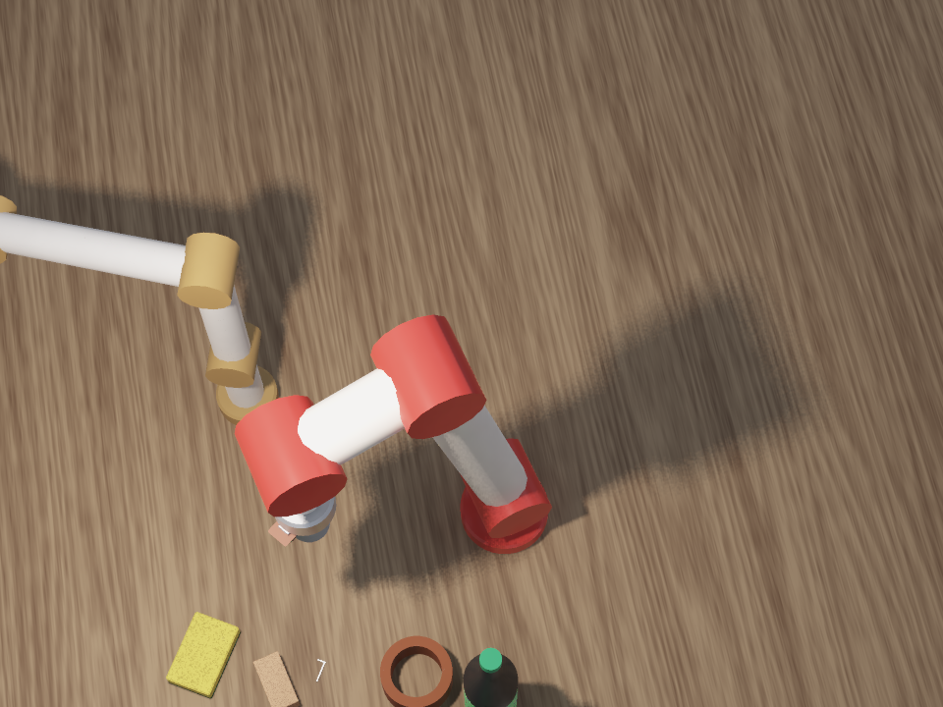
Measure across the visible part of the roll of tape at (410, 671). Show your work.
Physical size ≈ 10.5 cm
Edges: (380, 671), (452, 671)
Size in pixels = 452 - 380 = 72 px
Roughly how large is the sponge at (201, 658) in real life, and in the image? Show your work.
Physical size ≈ 11.2 cm
Edges: (188, 690), (218, 619)
Size in pixels = sqrt((218 - 188)^2 + (690 - 619)^2) = 77 px
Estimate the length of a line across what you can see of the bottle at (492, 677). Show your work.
Physical size ≈ 7.3 cm
Edges: (464, 677), (517, 677)
Size in pixels = 517 - 464 = 53 px
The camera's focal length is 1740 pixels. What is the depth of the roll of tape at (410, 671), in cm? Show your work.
Depth = focal length * physical size / size in pixels = 1740 * 10.5 / 72 = 253.8 cm
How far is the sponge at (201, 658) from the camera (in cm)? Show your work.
Depth = focal length * physical size / size in pixels = 1740 * 11.2 / 77 = 253.1 cm
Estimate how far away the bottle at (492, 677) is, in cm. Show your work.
Depth = focal length * physical size / size in pixels = 1740 * 7.3 / 53 = 239.7 cm
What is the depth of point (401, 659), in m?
2.609
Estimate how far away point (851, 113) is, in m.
2.989
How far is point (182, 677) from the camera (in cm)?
257.8
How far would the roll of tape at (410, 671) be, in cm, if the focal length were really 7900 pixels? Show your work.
Depth = focal length * physical size / size in pixels = 7900 * 10.5 / 72 = 1152.1 cm
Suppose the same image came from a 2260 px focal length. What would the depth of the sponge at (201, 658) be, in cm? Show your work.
Depth = focal length * physical size / size in pixels = 2260 * 11.2 / 77 = 328.7 cm
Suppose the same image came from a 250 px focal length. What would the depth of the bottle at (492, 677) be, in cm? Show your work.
Depth = focal length * physical size / size in pixels = 250 * 7.3 / 53 = 34.4 cm
